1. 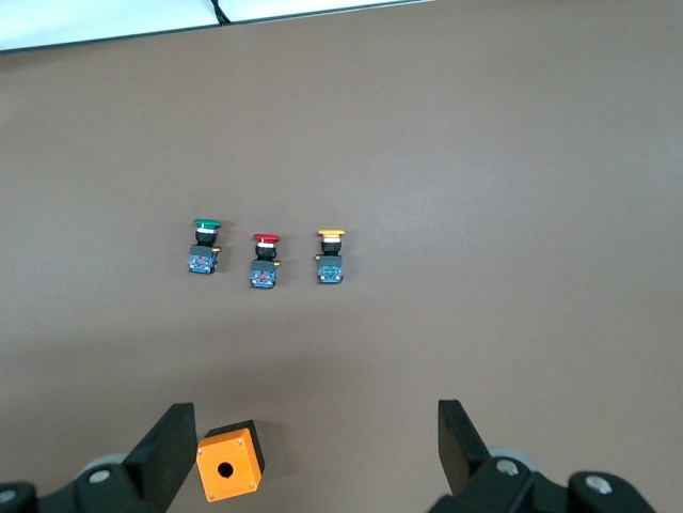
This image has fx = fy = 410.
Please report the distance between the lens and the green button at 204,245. About 60.4 cm
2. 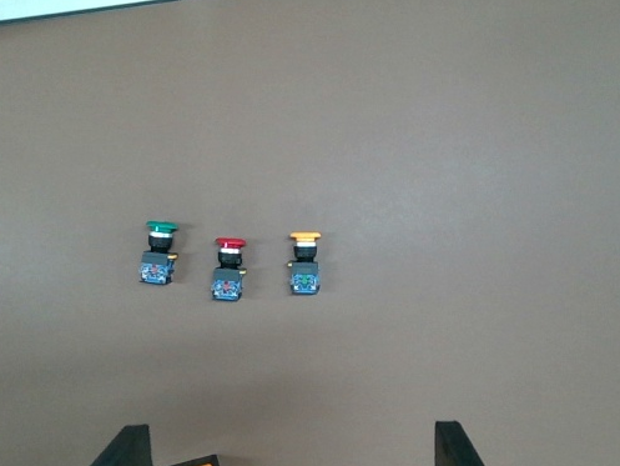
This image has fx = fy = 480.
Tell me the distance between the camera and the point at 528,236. About 61.7 cm
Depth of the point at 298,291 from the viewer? About 60.1 cm
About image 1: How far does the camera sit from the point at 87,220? About 62.7 cm
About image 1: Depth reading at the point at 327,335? About 62.4 cm
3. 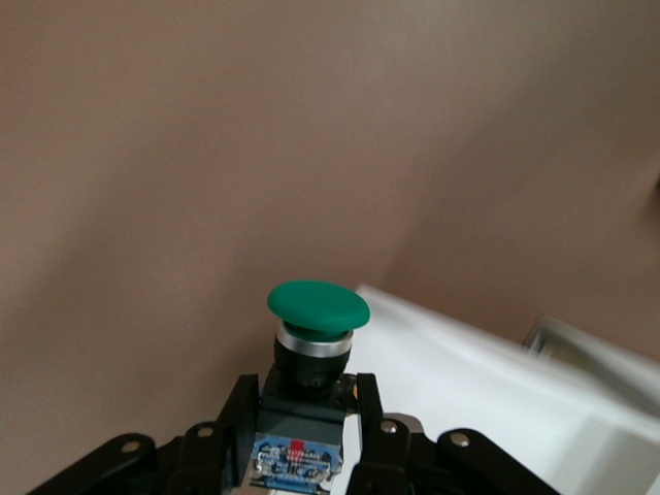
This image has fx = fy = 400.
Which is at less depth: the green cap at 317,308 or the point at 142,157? The green cap at 317,308
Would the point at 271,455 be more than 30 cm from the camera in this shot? No
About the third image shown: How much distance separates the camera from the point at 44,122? About 31.5 cm
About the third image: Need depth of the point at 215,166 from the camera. About 31.8 cm
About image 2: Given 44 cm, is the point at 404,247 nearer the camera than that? No
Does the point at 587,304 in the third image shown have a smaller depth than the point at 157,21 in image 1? Yes
